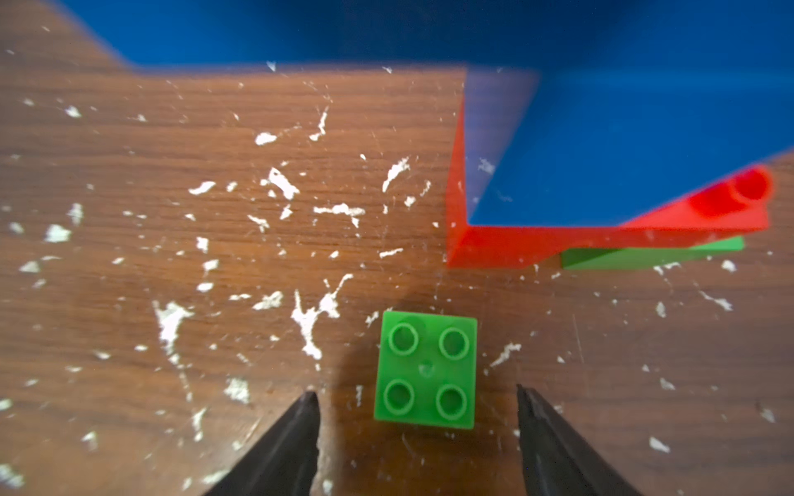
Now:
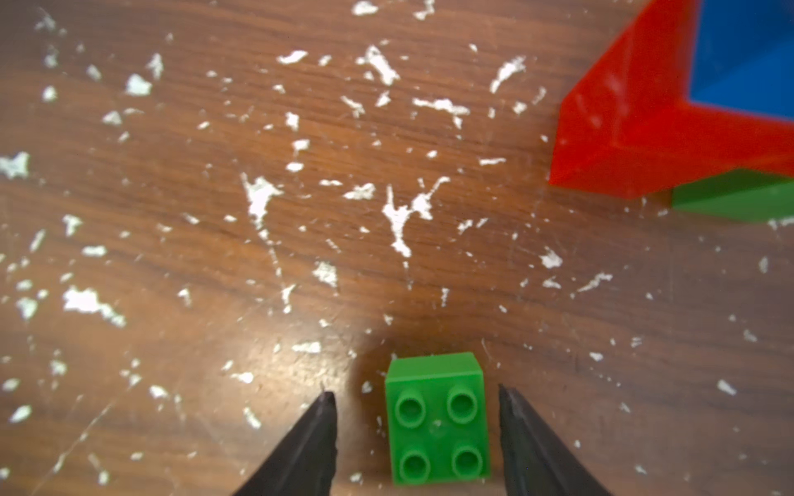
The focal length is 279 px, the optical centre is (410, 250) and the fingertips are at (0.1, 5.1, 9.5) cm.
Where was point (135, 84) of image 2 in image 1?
[55, 233]
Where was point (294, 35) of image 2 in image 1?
[203, 169]
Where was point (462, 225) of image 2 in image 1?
[369, 318]
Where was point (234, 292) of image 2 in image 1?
[143, 427]
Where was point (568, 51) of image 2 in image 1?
[446, 147]
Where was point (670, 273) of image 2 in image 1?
[576, 333]
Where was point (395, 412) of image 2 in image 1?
out of view
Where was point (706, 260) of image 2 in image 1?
[606, 314]
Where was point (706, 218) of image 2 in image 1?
[597, 272]
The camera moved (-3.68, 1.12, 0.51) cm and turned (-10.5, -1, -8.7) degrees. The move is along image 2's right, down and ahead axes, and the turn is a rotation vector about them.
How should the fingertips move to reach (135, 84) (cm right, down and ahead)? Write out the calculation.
Match in image 1: (55, 233)
Lens distortion: small
Corrected for the turn = (55, 233) rotated by (10.5, 1, 8.7) degrees = (62, 126)
Shift in x = 62 − 135 = -73 px
Pixels from centre = 62 − 410 = -348 px
Depth = (focal length × move right − pixels from centre × move ahead) / shift = (279 × (-3.68) − (-348) × 0.51) / (-73) = (-1026.72 − (-177.48)) / (-73) = -849.24 / (-73) = 11.6 cm
Right of the camera ≈ -11.5 cm
Down from the camera ≈ -6.4 cm
Offset = (right, down, depth) − fingertips = (-11.5, -6.4, 11.6) − (0.1, 5.1, 9.5) = (-11.6, -11.5, 2.1) cm
Would closing now pinch that exact spot? no
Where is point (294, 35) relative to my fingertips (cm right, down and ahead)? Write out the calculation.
Match in image 1: (203, 169)
Lens distortion: small
Corrected for the turn = (203, 169) rotated by (10.5, 1, 8.7) degrees = (213, 78)
Shift in x = 213 − 294 = -81 px
Pixels from centre = 213 − 410 = -197 px
Depth = (focal length × move right − pixels from centre × move ahead) / shift = (279 × (-3.68) − (-197) × 0.51) / (-81) = (-1026.72 − (-100.47)) / (-81) = -926.25 / (-81) = 11.4 cm
Right of the camera ≈ -4.8 cm
Down from the camera ≈ -8.2 cm
Offset = (right, down, depth) − fingertips = (-4.8, -8.2, 11.4) − (0.1, 5.1, 9.5) = (-4.9, -13.3, 1.9) cm
Would closing now pinch that exact spot? no
